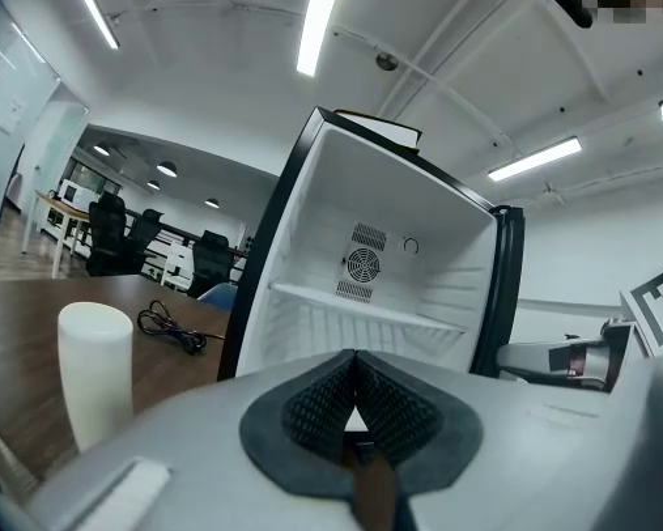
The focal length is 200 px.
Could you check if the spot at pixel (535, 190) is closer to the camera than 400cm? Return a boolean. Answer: true
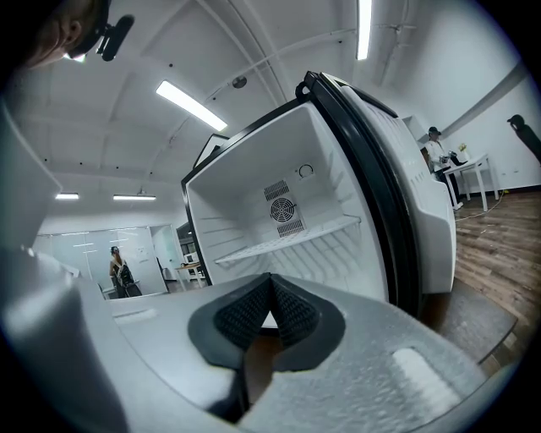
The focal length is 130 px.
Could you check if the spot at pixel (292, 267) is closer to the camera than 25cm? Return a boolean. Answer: false
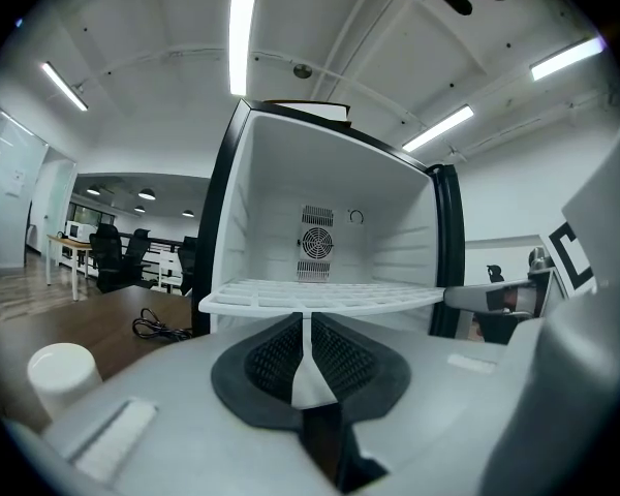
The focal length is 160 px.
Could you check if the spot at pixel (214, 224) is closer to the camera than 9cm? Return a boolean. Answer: false
